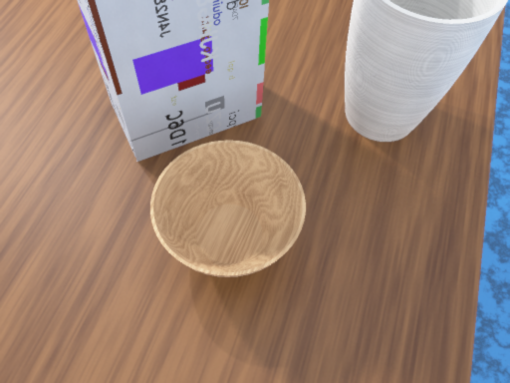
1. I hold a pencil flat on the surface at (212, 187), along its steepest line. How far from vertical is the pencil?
34 degrees
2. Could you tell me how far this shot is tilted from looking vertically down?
31 degrees
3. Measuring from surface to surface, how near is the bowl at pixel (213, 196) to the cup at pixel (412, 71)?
73 mm
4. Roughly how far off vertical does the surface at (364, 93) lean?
8 degrees
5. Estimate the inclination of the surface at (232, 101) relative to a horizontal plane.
90 degrees
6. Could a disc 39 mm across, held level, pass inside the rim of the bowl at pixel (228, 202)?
yes
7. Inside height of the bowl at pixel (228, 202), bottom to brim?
39 mm
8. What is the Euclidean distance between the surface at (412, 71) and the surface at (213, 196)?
142 mm
